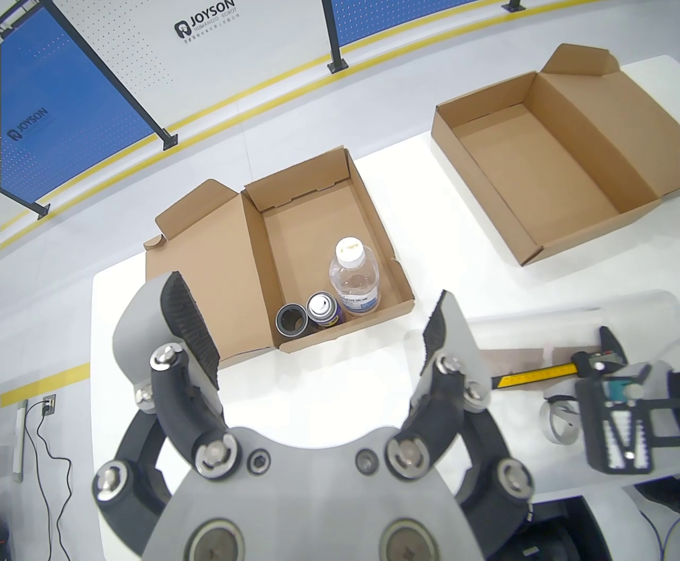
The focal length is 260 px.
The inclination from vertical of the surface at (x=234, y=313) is 80 degrees.
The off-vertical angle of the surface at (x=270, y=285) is 12 degrees.
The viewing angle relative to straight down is 21 degrees.
